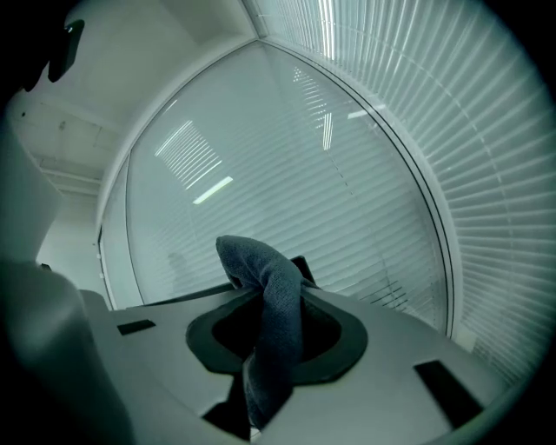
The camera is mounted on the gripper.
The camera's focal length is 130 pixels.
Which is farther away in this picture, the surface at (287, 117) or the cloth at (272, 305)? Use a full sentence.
Given the surface at (287, 117) and the cloth at (272, 305), the farther one from the lens is the surface at (287, 117).
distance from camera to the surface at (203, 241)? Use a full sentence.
The range from the camera to the surface at (203, 241) is 14.8 in.
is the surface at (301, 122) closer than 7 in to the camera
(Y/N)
N.
